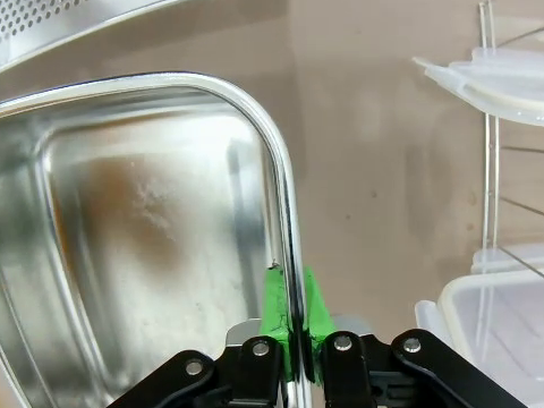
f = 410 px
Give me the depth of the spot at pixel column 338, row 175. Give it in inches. Approximately 12.0 inches.
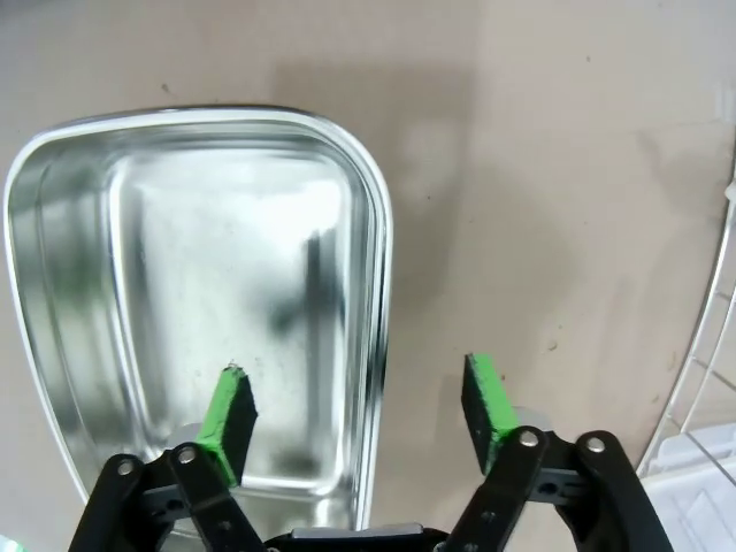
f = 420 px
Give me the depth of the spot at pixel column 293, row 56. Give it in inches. Approximately 5.4 inches.
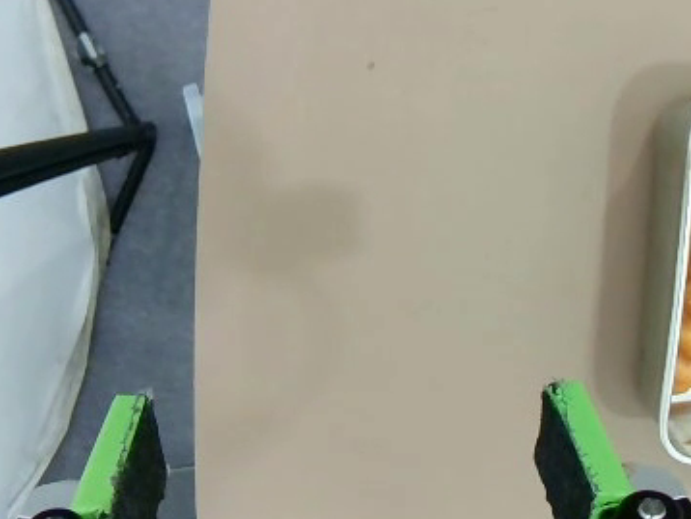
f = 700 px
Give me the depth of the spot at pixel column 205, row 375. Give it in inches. Approximately 13.8 inches.
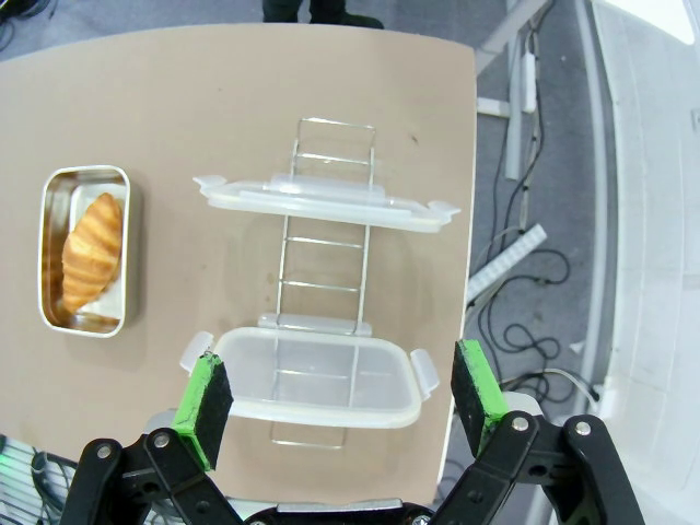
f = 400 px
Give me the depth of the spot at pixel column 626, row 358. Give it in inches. Approximately 56.6 inches.
